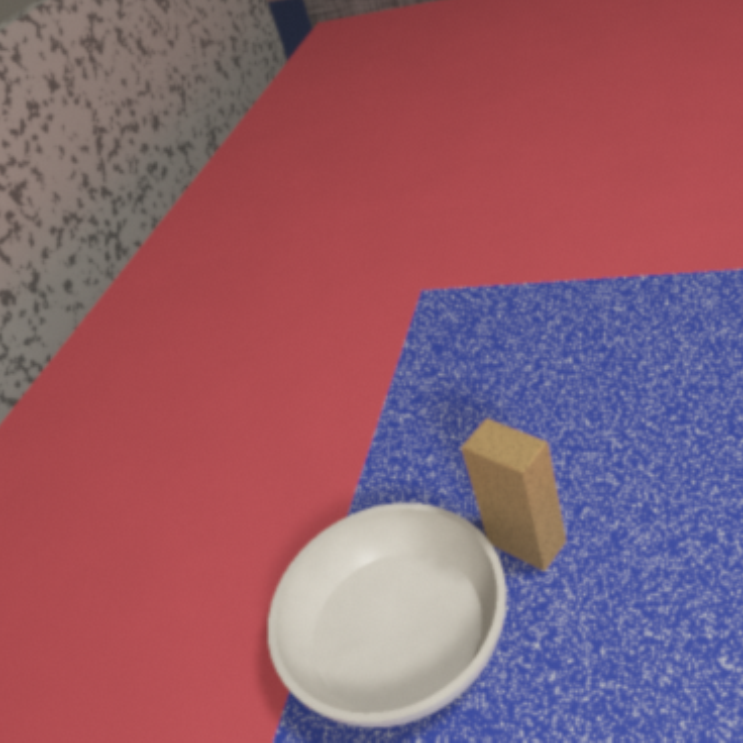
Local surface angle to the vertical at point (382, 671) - 90 deg
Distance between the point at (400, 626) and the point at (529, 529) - 8.3 cm
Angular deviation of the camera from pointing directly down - 51 deg
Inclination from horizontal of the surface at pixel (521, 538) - 90 deg
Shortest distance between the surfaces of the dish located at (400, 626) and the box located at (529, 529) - 0.7 cm
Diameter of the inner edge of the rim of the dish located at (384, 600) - 11.2 cm
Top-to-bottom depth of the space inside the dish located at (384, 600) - 2.4 cm
